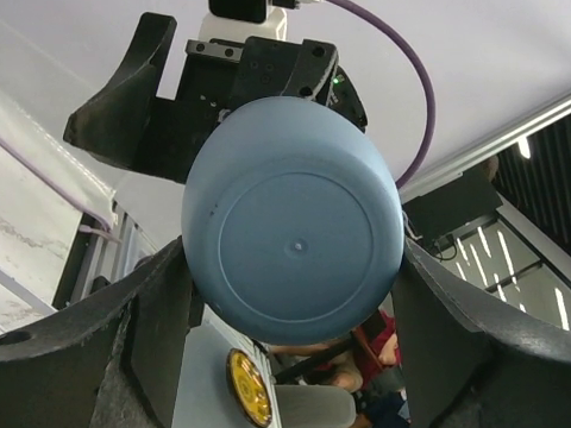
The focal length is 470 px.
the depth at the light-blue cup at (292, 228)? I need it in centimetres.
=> about 11.7cm
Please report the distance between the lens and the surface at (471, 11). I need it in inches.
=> about 30.4in
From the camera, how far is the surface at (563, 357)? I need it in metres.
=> about 0.053m
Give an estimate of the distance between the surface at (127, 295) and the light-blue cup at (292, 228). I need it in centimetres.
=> about 4.1cm
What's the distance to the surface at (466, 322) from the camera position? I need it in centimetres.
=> about 8.1cm
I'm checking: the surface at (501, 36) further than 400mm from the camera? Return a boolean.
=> true
